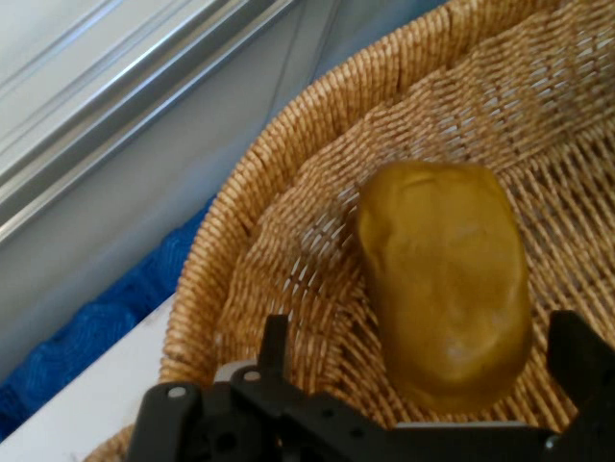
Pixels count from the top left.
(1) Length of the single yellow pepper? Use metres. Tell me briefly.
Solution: About 0.083 m, I think.
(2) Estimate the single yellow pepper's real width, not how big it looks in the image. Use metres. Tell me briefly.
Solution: Somewhere near 0.050 m.
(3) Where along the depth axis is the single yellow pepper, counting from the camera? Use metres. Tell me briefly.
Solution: It's 0.181 m away.
